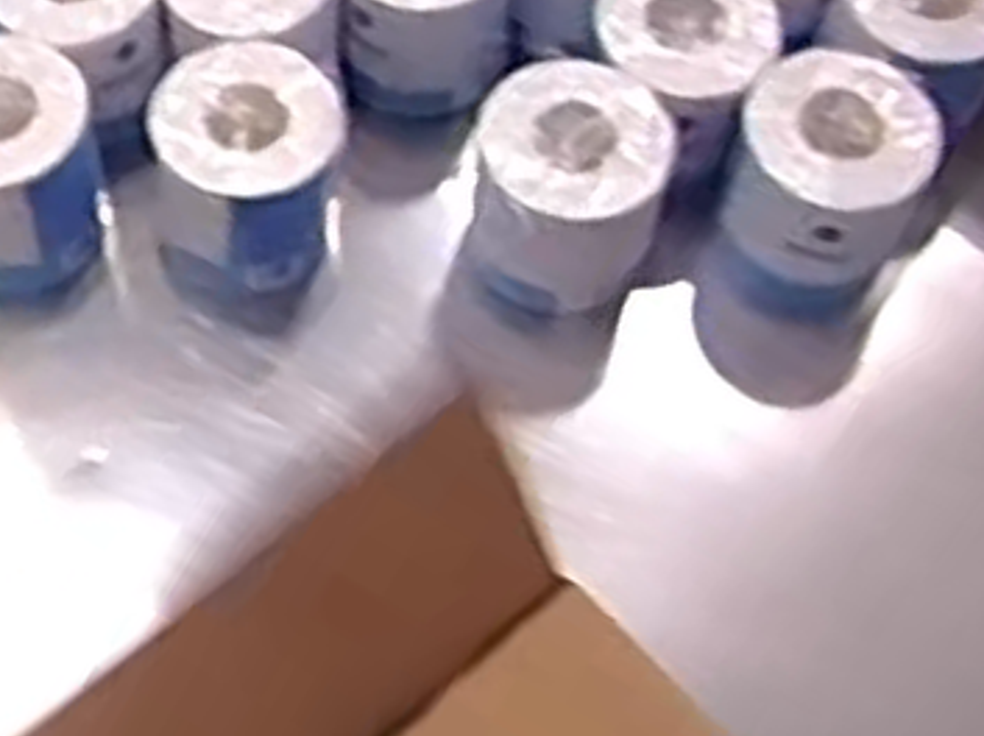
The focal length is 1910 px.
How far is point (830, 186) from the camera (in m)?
1.012
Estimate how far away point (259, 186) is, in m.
0.995
